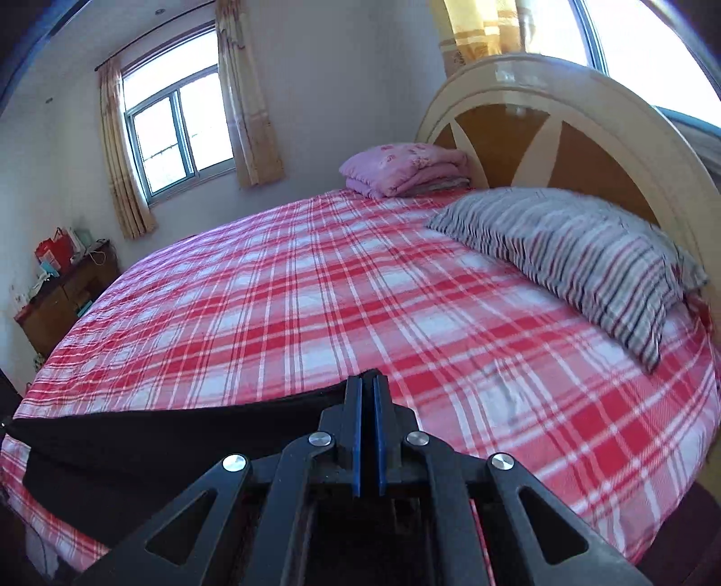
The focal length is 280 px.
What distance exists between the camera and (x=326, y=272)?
1.907 ft

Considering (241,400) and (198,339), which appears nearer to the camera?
(241,400)

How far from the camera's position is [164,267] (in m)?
0.92

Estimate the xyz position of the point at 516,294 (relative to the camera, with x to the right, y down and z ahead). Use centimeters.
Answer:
(24.1, -2.3, 38.2)

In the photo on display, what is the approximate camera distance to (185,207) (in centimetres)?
190.6

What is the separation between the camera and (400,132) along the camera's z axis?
6.057 feet

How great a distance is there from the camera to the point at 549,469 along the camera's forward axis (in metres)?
0.15

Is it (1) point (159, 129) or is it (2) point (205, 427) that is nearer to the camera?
(2) point (205, 427)

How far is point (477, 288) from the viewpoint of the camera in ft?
1.36

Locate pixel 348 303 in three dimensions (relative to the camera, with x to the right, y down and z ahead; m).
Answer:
(-0.023, -0.010, 0.463)

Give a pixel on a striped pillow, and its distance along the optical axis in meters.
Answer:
(576,266), 0.313 meters

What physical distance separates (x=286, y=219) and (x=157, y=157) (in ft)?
6.09

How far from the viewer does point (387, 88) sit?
5.366 feet

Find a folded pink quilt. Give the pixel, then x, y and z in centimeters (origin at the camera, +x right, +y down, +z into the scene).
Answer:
(405, 169), at (16.0, -51.1, 91.2)

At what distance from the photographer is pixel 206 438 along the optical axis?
153 mm

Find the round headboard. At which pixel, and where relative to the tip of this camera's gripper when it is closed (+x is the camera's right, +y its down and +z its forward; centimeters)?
(563, 117), offset (50.8, -52.0, 29.9)

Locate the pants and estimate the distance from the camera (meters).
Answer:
(180, 428), 0.156 meters

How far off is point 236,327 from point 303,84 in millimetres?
2035

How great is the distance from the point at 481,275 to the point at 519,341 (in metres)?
0.19

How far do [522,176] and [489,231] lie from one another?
16.31 inches
